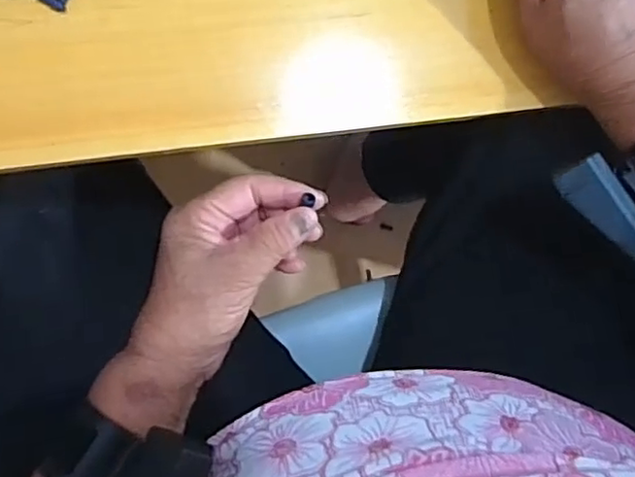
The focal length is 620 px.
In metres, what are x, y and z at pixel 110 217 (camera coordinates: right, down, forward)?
(-0.145, -0.016, 0.437)

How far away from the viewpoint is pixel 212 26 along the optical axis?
34.7 centimetres

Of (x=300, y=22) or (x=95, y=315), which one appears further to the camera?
(x=95, y=315)

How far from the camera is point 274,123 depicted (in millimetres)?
362

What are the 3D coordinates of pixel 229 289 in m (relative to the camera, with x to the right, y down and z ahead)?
(-0.046, 0.026, 0.334)

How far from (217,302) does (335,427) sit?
0.283 feet

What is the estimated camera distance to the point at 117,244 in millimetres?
443

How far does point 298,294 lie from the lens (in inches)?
33.87

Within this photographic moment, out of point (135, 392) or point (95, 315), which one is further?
point (95, 315)

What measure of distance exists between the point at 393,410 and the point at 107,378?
0.147 metres

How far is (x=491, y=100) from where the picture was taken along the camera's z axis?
36.6cm

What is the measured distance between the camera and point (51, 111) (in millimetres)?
335

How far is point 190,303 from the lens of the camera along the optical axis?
1.088 feet

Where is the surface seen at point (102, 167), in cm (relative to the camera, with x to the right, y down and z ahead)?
(-15.0, -5.1, 43.3)

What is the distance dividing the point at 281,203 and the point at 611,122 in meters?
0.189

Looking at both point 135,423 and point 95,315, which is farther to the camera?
point 95,315

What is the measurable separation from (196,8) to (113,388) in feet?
0.686

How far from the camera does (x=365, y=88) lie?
36.8cm

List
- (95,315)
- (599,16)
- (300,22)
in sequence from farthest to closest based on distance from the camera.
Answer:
(95,315) → (300,22) → (599,16)

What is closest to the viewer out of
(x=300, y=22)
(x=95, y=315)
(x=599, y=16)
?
(x=599, y=16)

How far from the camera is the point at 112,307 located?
1.408 ft

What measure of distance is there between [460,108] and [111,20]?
0.684 feet

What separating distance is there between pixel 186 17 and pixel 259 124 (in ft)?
0.240
